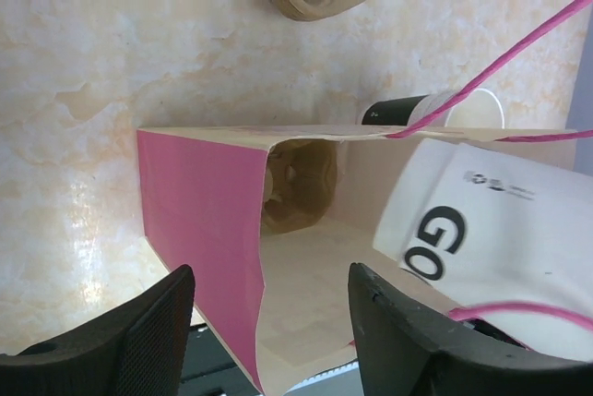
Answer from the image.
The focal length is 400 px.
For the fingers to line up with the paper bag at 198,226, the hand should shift 1.6 inches left.
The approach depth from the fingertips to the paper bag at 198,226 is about 2.2 inches.
